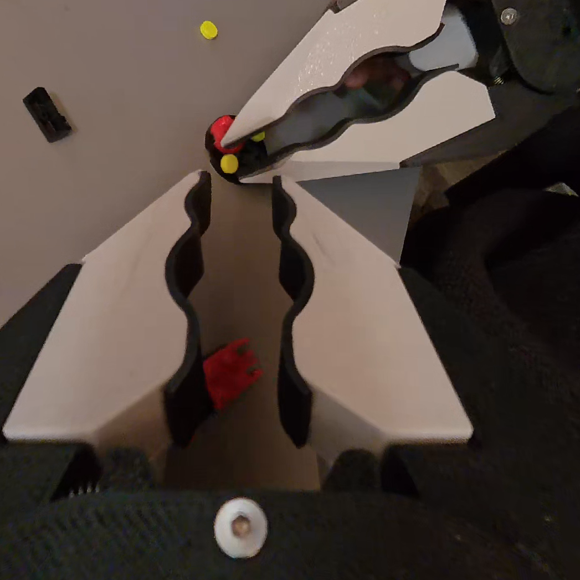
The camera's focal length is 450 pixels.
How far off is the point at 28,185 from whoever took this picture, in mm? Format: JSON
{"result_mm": 131}
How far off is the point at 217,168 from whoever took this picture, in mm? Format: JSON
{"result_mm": 181}
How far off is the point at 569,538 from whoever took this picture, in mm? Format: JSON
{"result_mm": 62}
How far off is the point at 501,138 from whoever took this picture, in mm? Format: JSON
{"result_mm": 177}
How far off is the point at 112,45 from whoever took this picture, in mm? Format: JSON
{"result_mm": 156}
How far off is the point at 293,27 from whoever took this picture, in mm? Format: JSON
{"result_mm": 232}
